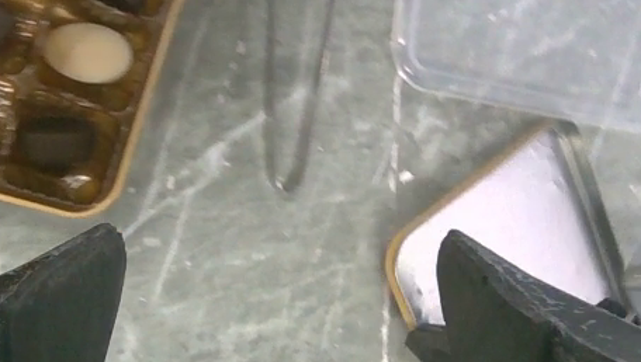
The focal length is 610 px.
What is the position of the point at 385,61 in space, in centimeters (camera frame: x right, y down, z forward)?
(3.9, -7.3, 36.8)

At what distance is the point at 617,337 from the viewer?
0.084 meters

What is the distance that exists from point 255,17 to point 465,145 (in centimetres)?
16.0

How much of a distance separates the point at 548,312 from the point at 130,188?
0.255 meters

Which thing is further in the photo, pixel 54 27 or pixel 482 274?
pixel 54 27

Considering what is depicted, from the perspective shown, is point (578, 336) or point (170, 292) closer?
point (578, 336)

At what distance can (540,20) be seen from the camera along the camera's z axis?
1.366 ft

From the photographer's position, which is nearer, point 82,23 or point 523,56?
point 82,23

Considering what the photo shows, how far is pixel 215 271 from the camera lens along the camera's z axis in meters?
0.333

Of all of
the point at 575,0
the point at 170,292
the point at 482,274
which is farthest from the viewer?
the point at 575,0

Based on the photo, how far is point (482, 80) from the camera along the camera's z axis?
0.399 meters

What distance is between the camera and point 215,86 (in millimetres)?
326

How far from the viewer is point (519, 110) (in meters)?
0.414

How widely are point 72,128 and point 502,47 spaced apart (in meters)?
0.279

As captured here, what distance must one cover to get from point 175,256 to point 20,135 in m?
0.107

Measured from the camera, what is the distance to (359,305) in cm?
37.1

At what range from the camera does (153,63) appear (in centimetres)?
25.5

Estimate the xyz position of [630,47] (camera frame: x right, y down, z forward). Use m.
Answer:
(0.231, -0.100, 0.454)

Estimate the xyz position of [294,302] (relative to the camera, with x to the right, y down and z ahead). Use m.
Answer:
(-0.015, 0.070, 0.353)

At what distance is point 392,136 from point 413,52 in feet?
0.178

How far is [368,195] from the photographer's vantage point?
0.369 metres

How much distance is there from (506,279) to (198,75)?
24.7 centimetres

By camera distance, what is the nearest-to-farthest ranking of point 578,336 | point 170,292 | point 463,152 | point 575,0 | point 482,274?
point 578,336
point 482,274
point 170,292
point 463,152
point 575,0
